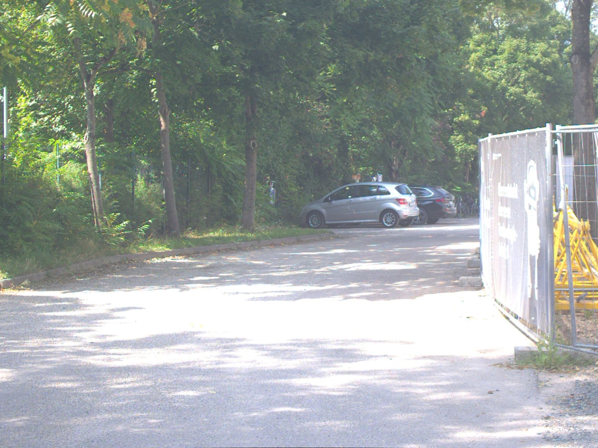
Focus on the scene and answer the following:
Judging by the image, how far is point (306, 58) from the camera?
3239 cm

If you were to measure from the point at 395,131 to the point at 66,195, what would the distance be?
34.0m

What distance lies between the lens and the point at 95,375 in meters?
10.3

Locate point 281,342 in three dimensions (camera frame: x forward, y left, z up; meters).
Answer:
(12.41, 0.17, -1.15)

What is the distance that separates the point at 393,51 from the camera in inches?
1328

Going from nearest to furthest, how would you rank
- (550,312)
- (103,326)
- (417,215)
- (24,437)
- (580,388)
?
(24,437) → (580,388) → (550,312) → (103,326) → (417,215)

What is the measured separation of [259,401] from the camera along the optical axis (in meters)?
9.09

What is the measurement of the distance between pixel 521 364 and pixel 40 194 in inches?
500

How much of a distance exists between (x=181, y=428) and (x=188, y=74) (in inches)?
776

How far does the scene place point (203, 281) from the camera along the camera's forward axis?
19.3 metres

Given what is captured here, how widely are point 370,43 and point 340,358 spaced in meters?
20.3

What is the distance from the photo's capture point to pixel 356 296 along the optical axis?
1684 cm

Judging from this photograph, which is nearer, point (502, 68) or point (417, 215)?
point (417, 215)

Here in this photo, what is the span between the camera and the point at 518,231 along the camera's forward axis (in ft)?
42.5

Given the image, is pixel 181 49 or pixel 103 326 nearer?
pixel 103 326

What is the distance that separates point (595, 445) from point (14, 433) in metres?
3.53

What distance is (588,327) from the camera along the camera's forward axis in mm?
13026

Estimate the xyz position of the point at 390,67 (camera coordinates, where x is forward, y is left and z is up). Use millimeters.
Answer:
(33563, -2380, 4093)

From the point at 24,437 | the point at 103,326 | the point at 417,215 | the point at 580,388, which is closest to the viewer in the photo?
the point at 24,437

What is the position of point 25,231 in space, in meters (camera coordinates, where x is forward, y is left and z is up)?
(20.60, 4.41, -0.12)

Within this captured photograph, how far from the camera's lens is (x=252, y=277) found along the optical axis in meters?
20.1

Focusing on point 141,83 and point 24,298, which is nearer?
point 24,298

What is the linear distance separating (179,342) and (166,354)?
96cm
